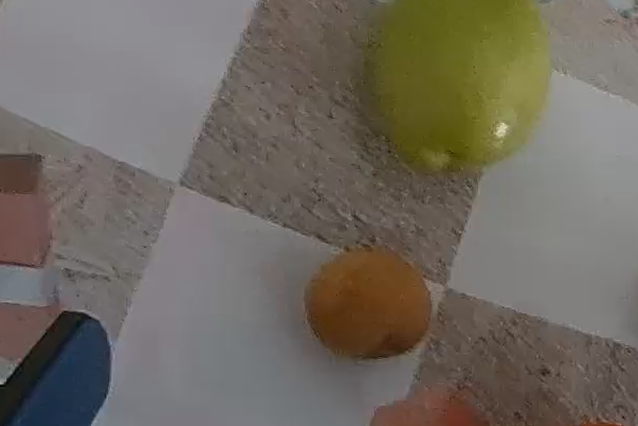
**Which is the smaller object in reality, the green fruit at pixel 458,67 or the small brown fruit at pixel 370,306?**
small brown fruit

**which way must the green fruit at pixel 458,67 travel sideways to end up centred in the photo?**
left

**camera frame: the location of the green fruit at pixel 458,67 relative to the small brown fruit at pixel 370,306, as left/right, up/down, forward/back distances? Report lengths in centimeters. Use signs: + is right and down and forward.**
[1.7, -4.8, -0.2]

